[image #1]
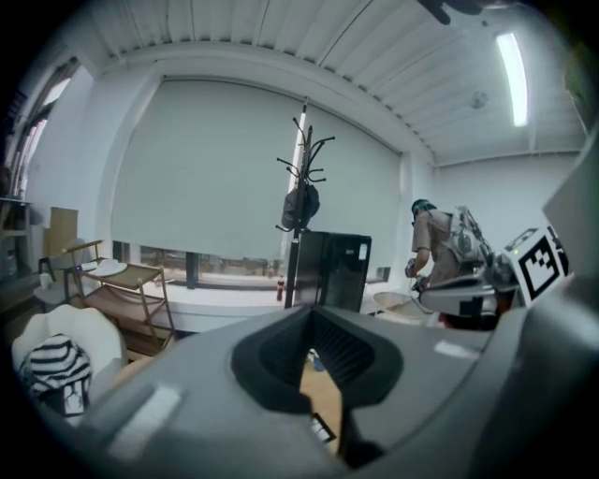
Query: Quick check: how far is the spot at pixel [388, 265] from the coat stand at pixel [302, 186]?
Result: 70.5 inches
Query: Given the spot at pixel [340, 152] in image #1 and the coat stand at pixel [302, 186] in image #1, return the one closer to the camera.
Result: the coat stand at pixel [302, 186] in image #1
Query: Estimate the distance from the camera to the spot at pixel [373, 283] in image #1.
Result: 74.2 inches
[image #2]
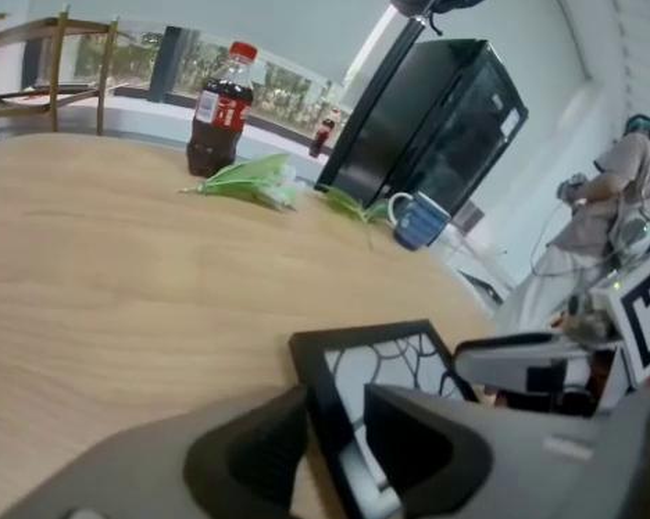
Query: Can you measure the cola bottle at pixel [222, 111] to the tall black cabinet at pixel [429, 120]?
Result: 22.1 inches
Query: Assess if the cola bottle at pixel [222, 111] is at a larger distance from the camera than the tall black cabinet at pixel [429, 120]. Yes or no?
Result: no
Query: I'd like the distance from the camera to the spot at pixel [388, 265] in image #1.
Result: 73.0 inches
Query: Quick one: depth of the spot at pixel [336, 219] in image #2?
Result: 11.8 inches
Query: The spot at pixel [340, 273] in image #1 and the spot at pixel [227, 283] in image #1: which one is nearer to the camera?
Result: the spot at pixel [340, 273] in image #1
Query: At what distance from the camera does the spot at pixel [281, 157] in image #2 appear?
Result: 8.7 inches
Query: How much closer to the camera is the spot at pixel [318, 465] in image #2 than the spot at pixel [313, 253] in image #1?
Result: 31.9 inches
